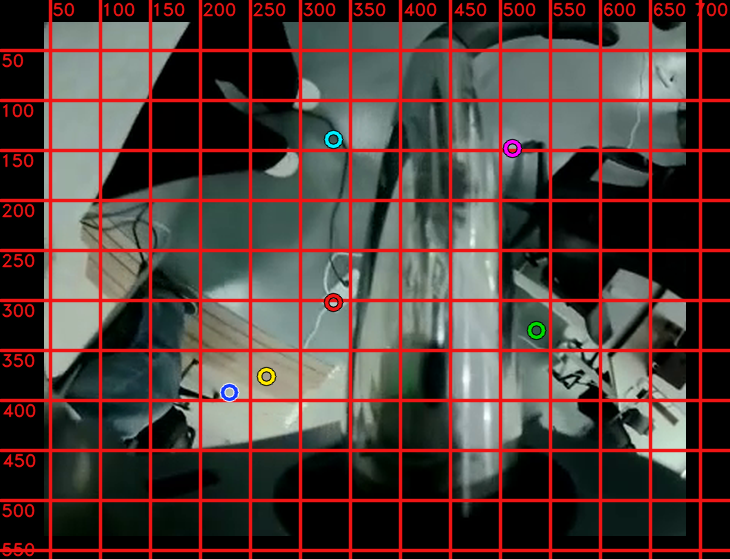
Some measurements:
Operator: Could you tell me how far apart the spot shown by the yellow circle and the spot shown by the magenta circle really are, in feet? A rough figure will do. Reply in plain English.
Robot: Somewhere around 7 ft.
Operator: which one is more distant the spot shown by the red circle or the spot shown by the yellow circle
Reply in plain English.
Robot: My answer is the spot shown by the yellow circle.
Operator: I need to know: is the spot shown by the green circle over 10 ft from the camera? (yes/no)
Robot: No
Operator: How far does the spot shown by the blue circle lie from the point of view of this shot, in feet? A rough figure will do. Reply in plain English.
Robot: That's 5 ft.
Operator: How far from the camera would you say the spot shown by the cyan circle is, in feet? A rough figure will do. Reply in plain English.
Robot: Estimated at 3 ft.
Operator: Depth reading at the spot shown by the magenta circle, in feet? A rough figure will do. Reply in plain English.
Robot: It's roughly 3 ft from the lens.
